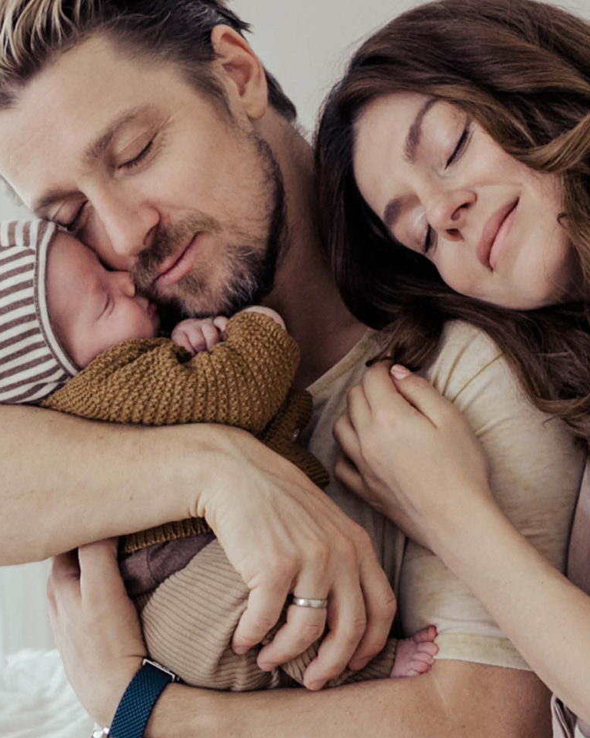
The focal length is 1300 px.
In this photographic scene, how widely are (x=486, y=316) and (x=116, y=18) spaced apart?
516mm

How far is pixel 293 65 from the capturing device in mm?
3311

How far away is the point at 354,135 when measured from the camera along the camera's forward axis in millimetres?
1426

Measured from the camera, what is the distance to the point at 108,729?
4.10 ft

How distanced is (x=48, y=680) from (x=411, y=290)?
3.69 feet

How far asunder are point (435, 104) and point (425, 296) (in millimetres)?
227

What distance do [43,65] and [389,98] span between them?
1.22 feet

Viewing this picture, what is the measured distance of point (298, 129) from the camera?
5.36ft

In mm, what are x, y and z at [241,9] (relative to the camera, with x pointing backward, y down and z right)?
(-3223, -879, -130)

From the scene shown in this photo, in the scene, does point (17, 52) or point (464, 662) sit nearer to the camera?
point (464, 662)

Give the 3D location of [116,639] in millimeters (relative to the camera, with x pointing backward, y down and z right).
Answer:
(-1267, 262, -172)

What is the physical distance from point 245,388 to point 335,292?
1.08ft

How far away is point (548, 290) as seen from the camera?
126 cm

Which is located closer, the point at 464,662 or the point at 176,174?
the point at 464,662

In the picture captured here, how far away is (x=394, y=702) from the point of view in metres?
1.17

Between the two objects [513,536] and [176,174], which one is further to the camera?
[176,174]

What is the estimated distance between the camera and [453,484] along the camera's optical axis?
117 cm

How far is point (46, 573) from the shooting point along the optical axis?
3068 mm

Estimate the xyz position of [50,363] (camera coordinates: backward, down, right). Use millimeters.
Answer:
(-1322, -5, -243)

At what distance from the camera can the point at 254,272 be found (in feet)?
4.80

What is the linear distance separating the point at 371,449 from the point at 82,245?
0.39 metres
